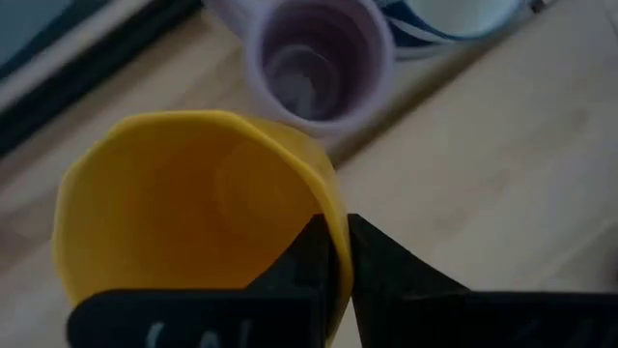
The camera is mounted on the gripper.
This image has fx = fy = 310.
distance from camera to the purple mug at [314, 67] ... 0.216 m
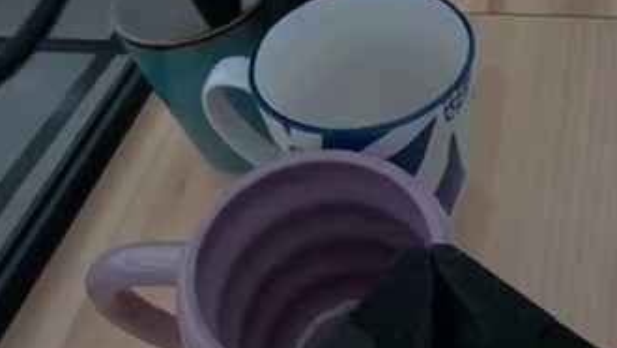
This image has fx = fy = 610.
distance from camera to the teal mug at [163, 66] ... 0.293 m
